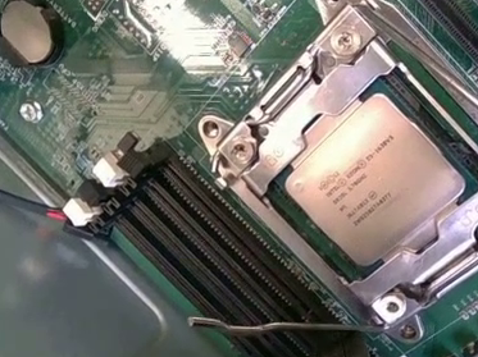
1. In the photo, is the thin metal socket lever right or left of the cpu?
left
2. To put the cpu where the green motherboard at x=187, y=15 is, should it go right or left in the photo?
left
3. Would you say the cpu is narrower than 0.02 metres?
no
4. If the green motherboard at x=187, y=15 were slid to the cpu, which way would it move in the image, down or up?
down
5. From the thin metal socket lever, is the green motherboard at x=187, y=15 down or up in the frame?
up
